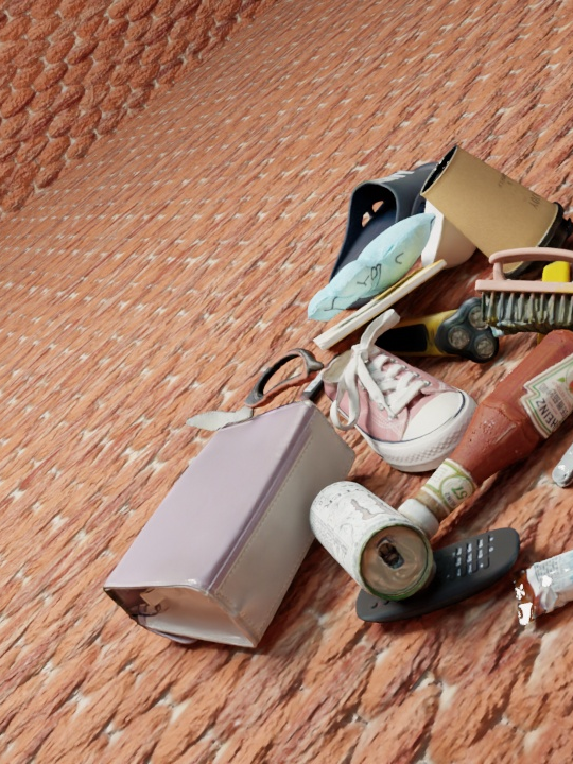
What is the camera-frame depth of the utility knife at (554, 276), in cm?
91.8
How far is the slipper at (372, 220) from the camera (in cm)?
118.6
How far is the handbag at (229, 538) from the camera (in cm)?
83.4
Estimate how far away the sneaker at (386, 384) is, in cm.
88.5
